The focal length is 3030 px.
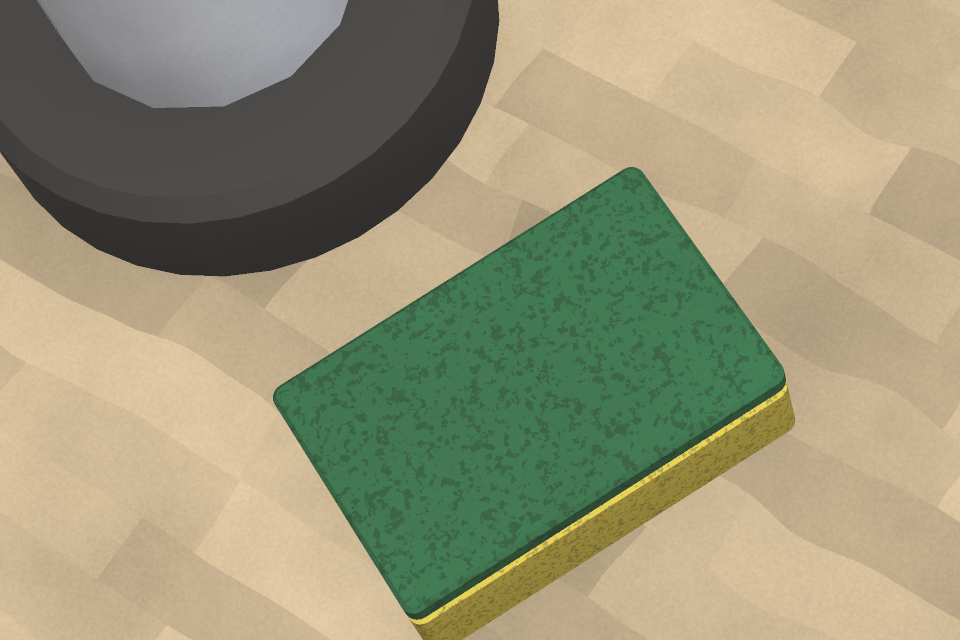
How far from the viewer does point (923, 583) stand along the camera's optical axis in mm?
589

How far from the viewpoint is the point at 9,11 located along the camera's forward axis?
0.636m

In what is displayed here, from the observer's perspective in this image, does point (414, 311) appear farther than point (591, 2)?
No

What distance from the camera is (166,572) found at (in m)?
0.618

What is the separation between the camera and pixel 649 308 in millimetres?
590

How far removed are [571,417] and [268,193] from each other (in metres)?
0.079

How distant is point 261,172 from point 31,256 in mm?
69

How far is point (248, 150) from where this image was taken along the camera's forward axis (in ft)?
2.010

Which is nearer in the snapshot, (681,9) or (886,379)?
(886,379)

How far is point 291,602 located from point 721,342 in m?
0.103

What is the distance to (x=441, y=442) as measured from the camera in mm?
587

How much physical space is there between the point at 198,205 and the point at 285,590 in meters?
0.080

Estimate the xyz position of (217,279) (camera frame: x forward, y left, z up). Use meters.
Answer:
(0.642, 0.056, 0.009)

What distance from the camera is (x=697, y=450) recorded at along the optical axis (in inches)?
23.07

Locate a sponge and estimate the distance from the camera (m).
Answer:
(537,407), 0.587 m

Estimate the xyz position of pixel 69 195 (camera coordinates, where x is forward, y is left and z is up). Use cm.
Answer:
(62.0, 8.4, 2.5)

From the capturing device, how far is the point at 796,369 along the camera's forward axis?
2.005 ft

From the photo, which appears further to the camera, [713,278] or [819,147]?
[819,147]
